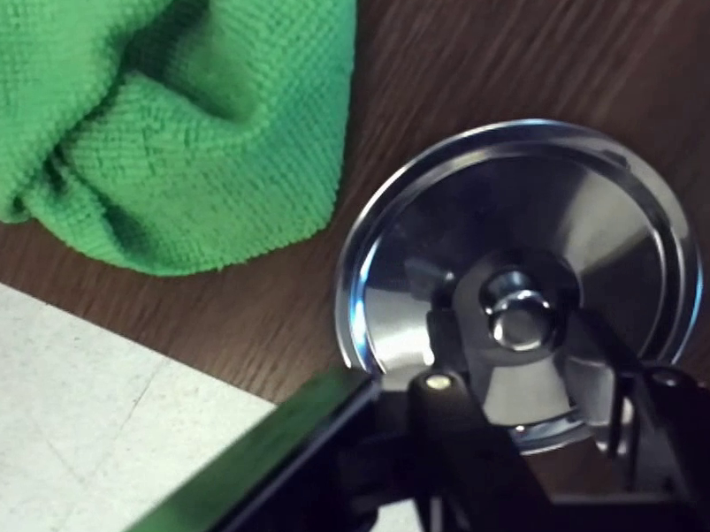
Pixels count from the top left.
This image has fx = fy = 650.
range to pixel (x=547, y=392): 6 in.
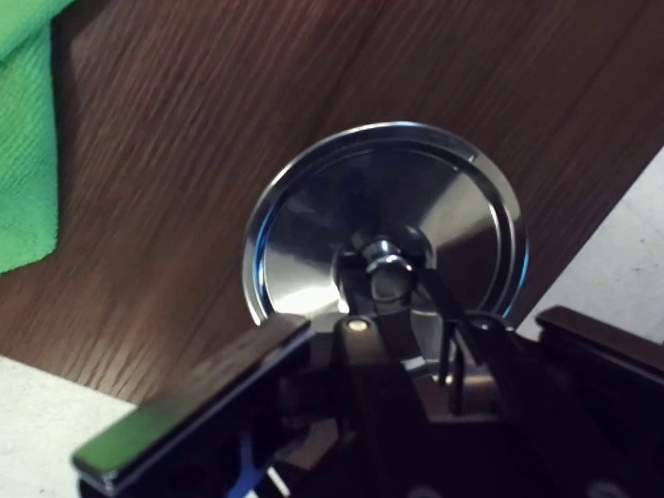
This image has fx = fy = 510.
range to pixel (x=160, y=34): 7 in.
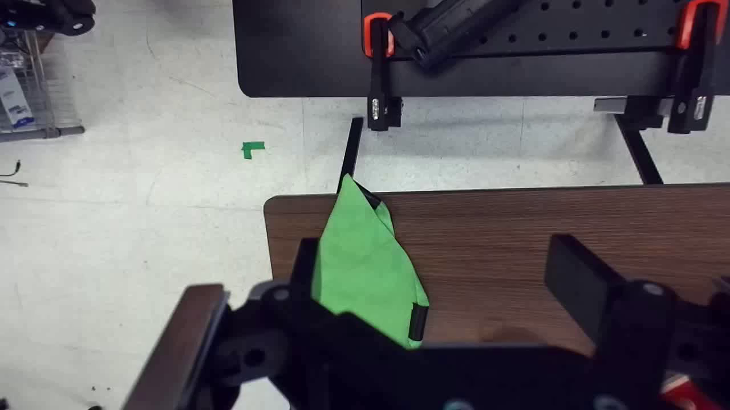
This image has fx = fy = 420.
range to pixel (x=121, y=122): 53 in.
